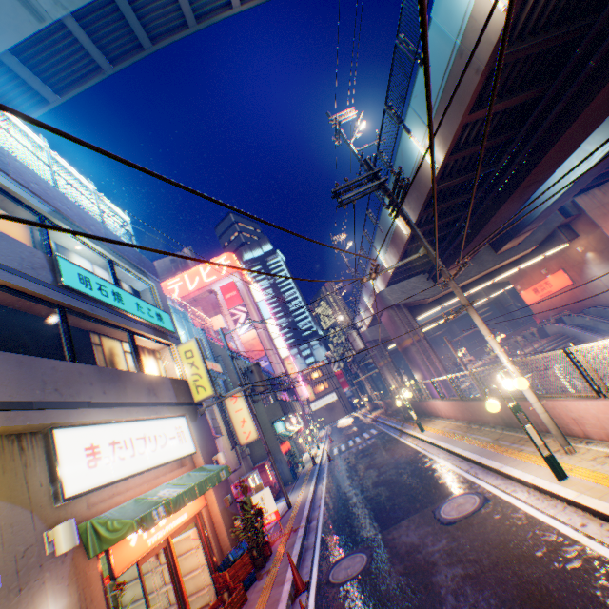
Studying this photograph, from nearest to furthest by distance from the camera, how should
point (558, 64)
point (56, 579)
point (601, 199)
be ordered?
1. point (56, 579)
2. point (558, 64)
3. point (601, 199)

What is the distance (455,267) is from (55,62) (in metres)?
26.5

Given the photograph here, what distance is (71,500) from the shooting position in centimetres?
566

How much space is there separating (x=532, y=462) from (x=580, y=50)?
11.4 m

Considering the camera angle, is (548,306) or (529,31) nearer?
(529,31)

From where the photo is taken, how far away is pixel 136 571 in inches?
363

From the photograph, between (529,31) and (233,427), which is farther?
(233,427)

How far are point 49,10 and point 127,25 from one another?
3.84 m

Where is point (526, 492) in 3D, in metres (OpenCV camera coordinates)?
(5.09, 4.31, 6.98)

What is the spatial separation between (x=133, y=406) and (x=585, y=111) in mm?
16246

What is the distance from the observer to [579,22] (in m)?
8.27

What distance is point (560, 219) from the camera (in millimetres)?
24234

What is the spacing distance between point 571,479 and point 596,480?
1.57ft

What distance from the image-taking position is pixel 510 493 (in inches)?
286

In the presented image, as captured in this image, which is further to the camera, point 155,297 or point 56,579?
point 155,297

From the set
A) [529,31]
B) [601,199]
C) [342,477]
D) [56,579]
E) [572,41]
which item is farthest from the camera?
[601,199]

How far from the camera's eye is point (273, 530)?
12656mm

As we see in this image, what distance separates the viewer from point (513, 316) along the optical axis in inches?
2290

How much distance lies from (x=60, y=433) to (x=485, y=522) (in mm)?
9013

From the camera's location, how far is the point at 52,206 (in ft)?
29.3

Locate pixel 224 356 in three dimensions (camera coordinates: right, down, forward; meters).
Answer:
(-6.54, 4.22, 24.77)

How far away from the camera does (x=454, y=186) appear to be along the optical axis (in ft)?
46.6

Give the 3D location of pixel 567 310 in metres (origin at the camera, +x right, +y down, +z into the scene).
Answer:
(25.35, 0.60, 29.34)
